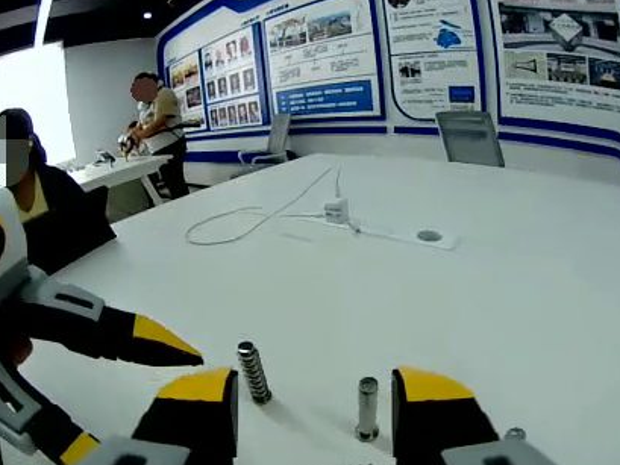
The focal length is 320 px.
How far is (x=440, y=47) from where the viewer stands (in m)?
1.733

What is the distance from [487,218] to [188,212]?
0.643 m

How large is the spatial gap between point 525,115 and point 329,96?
5.039 feet

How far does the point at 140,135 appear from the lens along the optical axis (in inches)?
88.59

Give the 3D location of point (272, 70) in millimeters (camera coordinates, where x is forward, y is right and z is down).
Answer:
(2718, -364, -1525)

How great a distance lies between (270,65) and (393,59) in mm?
1263

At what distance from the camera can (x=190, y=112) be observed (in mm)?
3848

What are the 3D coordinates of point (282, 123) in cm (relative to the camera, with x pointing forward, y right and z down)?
(267.6, -24.2, -95.5)

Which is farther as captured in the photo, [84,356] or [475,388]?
[84,356]

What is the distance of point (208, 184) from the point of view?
4.194 m

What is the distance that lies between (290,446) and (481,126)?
5.362 feet

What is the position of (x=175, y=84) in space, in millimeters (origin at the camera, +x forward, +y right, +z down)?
(3878, -1924, -2085)

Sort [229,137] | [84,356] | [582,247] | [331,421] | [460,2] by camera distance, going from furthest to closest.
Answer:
[229,137], [460,2], [582,247], [84,356], [331,421]

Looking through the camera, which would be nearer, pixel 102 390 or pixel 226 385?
pixel 226 385

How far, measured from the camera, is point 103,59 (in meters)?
3.353

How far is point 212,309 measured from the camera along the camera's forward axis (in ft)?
1.155

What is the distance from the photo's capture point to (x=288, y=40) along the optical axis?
2465 millimetres

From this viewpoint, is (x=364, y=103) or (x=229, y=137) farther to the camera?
(x=229, y=137)

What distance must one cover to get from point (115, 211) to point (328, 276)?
9.331ft

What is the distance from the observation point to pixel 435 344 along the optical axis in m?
0.261

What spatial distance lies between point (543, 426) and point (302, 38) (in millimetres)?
2868

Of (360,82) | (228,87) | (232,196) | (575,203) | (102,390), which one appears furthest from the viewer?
(228,87)

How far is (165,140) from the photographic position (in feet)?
7.802
